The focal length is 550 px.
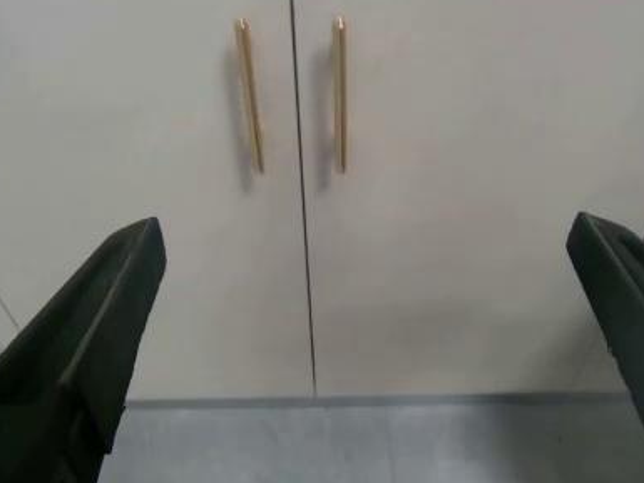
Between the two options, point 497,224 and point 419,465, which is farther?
point 419,465

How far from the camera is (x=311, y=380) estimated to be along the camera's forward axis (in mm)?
802

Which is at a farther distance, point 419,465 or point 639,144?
point 419,465

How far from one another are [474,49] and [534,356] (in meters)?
0.49

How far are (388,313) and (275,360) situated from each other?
18.0cm

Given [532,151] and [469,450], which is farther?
[469,450]

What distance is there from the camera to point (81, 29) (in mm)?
450

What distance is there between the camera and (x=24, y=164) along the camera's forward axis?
542 mm

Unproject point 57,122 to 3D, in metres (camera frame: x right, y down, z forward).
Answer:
(-0.245, -0.110, 0.510)

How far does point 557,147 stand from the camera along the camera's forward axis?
21.13 inches

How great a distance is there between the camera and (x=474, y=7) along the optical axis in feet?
1.45

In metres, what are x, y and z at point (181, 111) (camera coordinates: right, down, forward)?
(-0.128, -0.119, 0.502)

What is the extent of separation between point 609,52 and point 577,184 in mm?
144

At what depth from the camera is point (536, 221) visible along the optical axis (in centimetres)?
60.1

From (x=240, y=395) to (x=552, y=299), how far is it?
0.47 m

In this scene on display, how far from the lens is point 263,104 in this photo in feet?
1.63

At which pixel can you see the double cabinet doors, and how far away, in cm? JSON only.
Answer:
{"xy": [293, 94], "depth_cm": 49.1}

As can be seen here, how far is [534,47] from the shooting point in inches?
18.32
